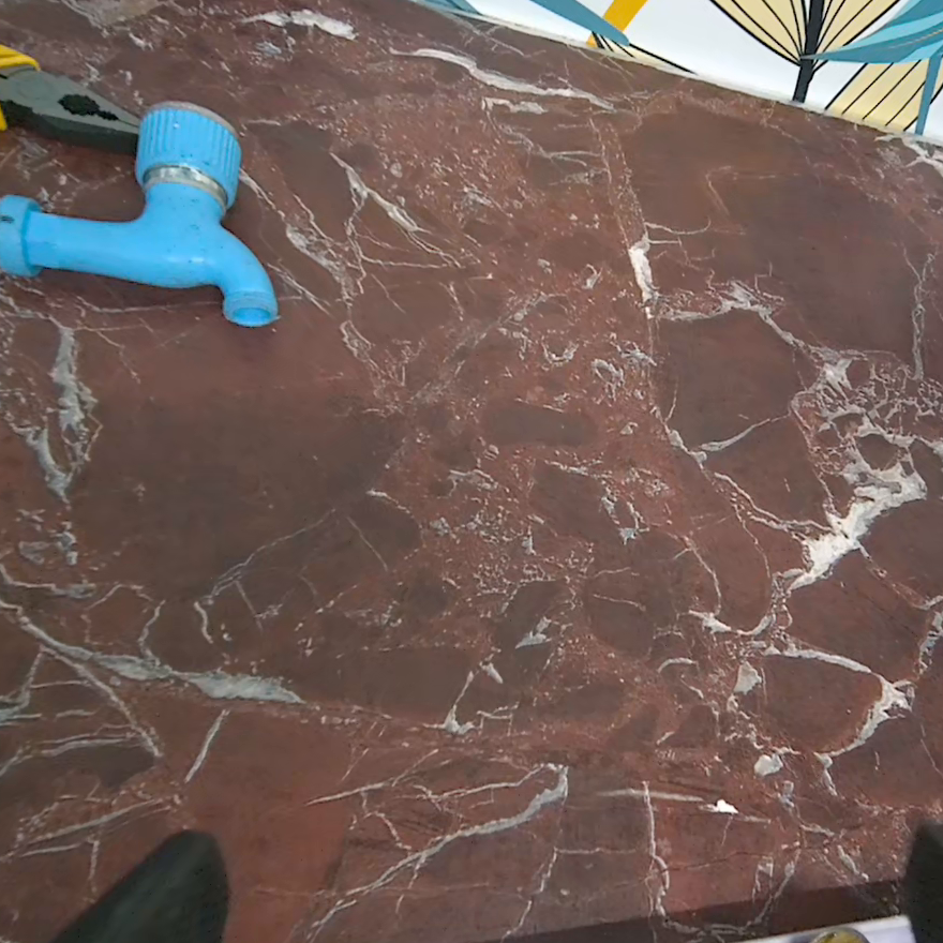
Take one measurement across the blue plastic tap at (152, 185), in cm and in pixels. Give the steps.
Actual size ≈ 6.9 cm
Edge pixels: (131, 282), (171, 103)
Size in the image = √((171 − 131)² + (282 − 103)²) = 183 px
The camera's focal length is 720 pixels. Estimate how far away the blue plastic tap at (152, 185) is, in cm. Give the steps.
Depth = focal length × actual size / size in the image = 720 × 6.9 / 183 = 27.1 cm
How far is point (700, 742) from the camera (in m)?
0.284
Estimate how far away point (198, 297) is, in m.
0.299
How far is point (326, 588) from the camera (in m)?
0.265
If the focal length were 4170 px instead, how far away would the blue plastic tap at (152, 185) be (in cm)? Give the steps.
Depth = focal length × actual size / size in the image = 4170 × 6.9 / 183 = 157.2 cm
